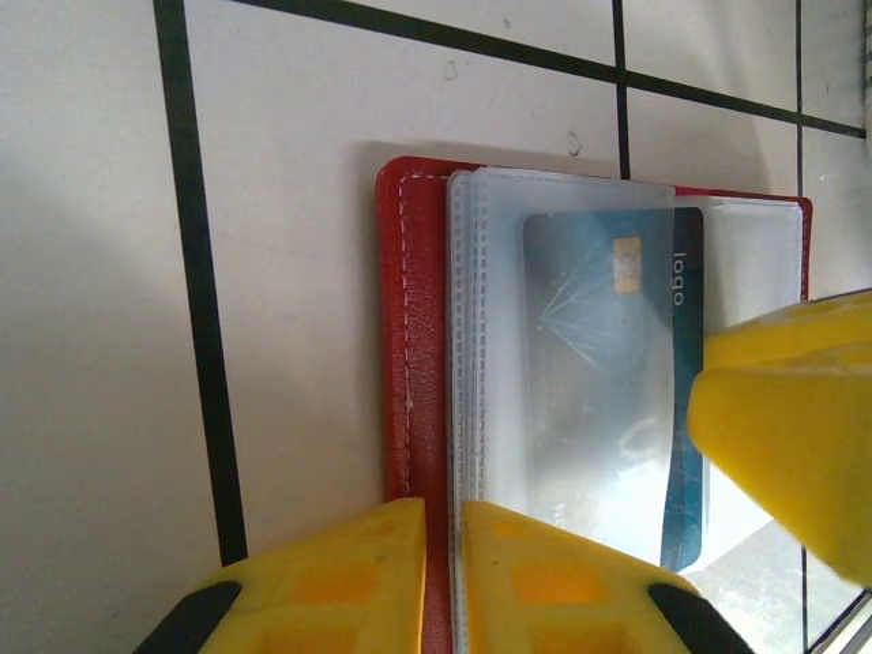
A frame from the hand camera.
To reach the red cover @ (413, 183), which vertical direction in the picture must the blue VIP card @ (683, 517) travel? Up
What's the sideways direction that gets the gripper in line with the blue VIP card @ (683, 517)? Right
If the blue VIP card @ (683, 517) stays put, which way does the red cover @ (413, 183) go to reach it, right or left? Right
